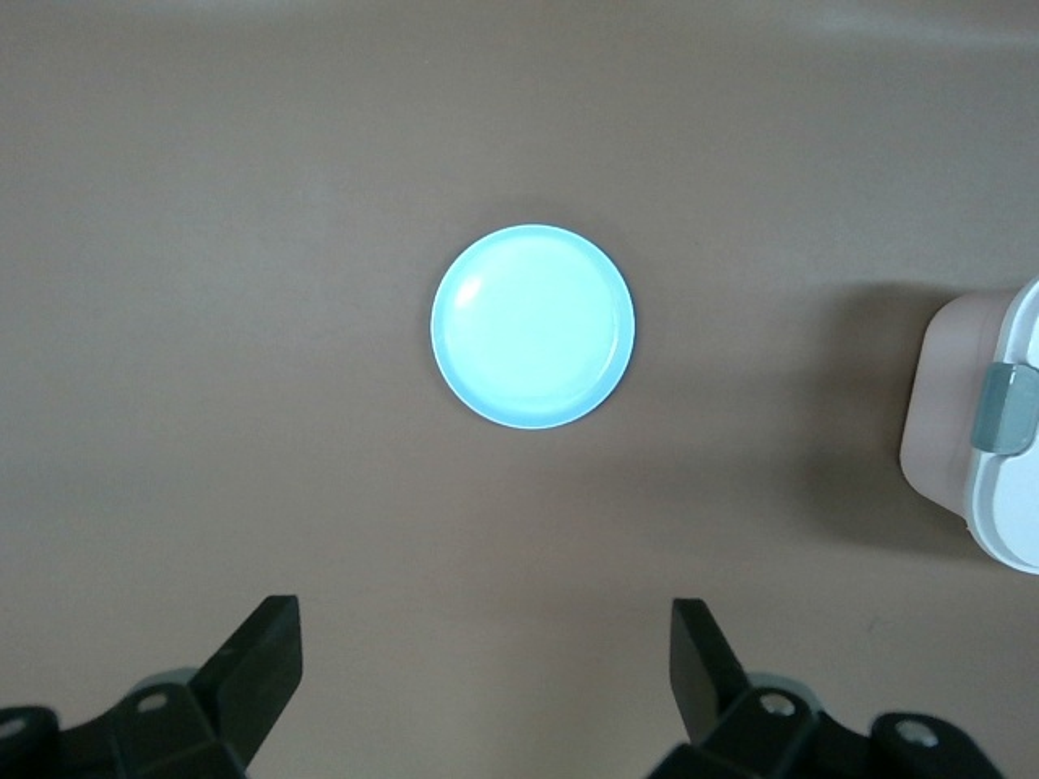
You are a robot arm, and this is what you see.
(1) 30 cm wide hole, the empty blue plate pass or not
A) Yes
B) No
Solution: A) Yes
(2) Who's farther from the camera here, the white box or the empty blue plate?
A) the empty blue plate
B) the white box
Solution: A) the empty blue plate
